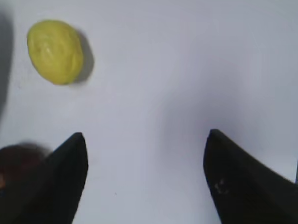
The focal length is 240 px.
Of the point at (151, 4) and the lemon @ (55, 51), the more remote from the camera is the point at (151, 4).
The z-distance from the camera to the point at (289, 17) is 0.34 m.
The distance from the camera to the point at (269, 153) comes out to 0.37 m.
